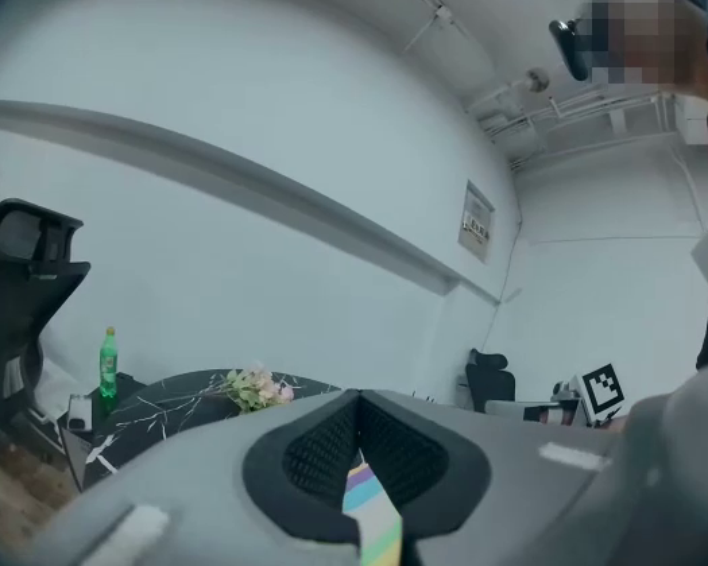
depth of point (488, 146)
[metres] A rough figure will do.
1.58 m from the camera.
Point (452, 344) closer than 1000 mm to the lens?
no
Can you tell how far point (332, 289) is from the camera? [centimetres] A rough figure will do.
It's 108 cm away.
